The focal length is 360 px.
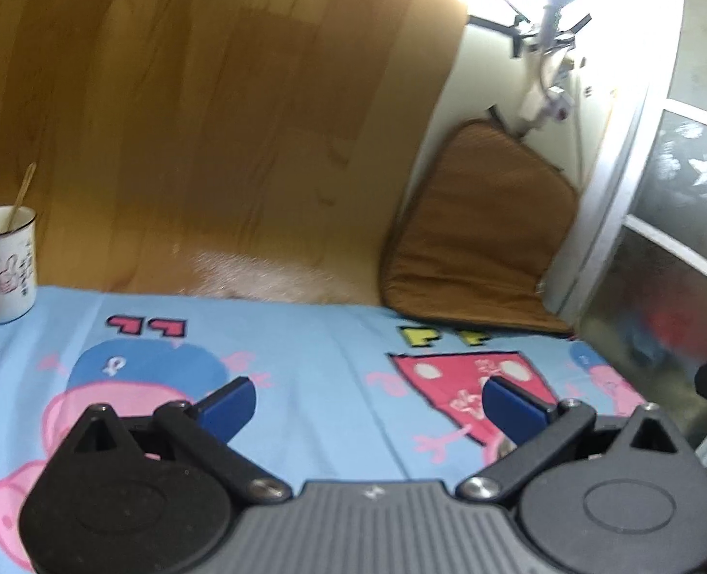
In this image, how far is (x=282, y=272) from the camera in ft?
1.464

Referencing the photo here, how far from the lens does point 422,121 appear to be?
427 millimetres

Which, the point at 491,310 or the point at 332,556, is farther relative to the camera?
the point at 491,310

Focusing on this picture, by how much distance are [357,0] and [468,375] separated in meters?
0.438

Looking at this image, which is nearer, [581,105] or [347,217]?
[347,217]

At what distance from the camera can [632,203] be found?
55.8 centimetres

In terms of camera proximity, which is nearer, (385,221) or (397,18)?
(397,18)

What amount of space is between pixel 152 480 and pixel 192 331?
0.906 ft

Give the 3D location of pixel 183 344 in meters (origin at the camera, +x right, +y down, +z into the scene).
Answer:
(-0.148, 0.049, 0.287)

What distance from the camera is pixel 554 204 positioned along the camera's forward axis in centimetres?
56.6

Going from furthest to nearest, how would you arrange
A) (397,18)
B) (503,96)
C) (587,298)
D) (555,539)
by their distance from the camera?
(587,298)
(503,96)
(397,18)
(555,539)

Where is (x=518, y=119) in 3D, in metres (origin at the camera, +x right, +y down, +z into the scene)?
(0.250, -0.260, 0.471)

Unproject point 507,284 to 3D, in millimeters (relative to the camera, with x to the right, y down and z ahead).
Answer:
(277, -5, 610)

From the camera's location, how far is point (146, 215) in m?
0.359

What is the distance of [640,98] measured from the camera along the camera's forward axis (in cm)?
49.2

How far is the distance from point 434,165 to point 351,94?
0.497 ft

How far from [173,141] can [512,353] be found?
48.6 cm

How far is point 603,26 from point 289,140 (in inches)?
25.70

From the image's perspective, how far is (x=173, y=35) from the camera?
0.891 ft

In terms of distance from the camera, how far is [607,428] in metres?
0.074

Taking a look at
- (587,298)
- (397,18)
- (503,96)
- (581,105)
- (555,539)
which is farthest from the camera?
(587,298)

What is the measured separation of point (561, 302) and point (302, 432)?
2.205 ft

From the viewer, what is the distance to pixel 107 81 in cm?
26.7
